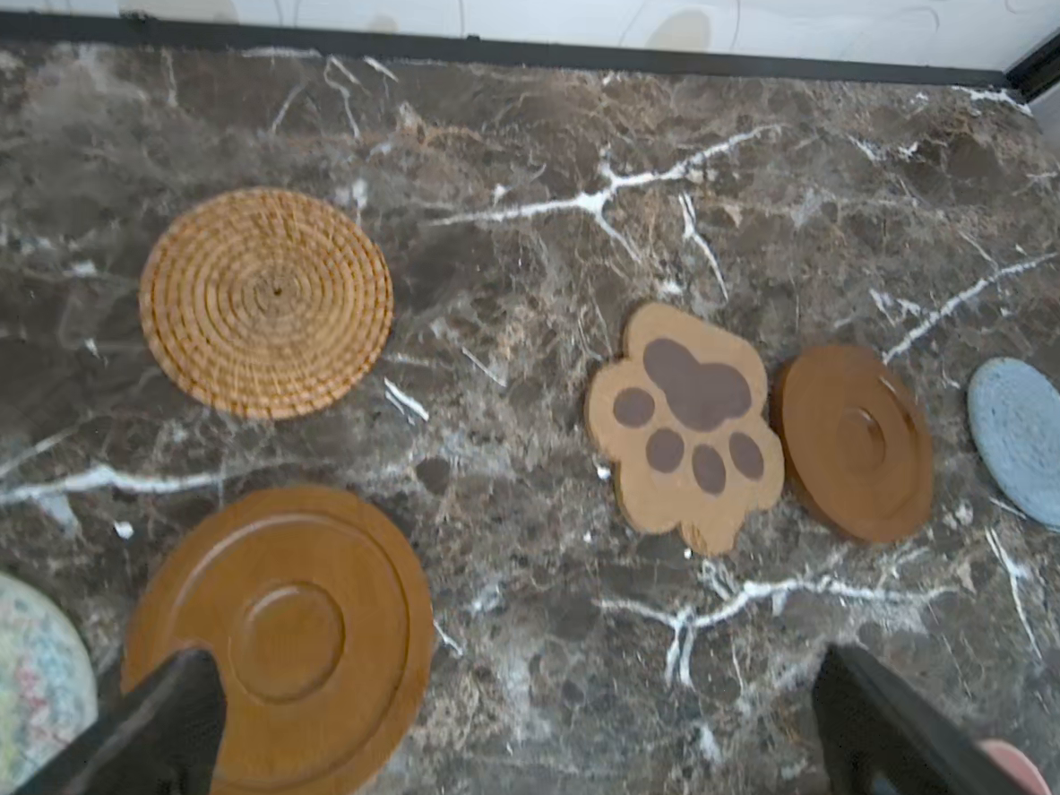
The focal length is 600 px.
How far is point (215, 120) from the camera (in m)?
0.30
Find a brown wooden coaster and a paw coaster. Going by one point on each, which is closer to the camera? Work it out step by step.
Brown wooden coaster: at (292, 584), depth ≈ 23.6 cm
Paw coaster: at (686, 439), depth ≈ 31.7 cm
Comparison: 23.6 < 31.7
Closer: brown wooden coaster
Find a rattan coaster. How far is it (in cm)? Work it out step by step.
Location: (269, 279)
Edge pixels: (234, 412), (296, 194)
Size in the image = √((296 - 234)² + (412 - 194)²) = 227 px
True size ≈ 10.2 cm
Depth = focal length · true size / size in the image = 600 · 10.2 / 227 = 27.0 cm
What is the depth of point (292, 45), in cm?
33.3
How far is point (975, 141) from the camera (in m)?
0.52
